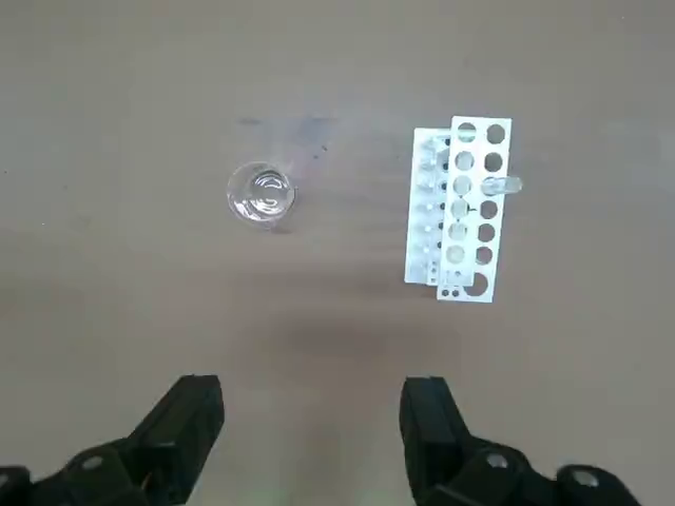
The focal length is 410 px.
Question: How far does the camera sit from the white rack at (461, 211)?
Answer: about 48.9 cm

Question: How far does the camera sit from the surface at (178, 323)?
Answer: about 61.2 cm

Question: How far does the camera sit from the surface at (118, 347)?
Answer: about 61.9 cm

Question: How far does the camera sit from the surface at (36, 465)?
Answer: about 65.0 cm

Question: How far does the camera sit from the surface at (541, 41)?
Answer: about 54.9 cm

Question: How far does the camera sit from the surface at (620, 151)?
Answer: about 56.9 cm

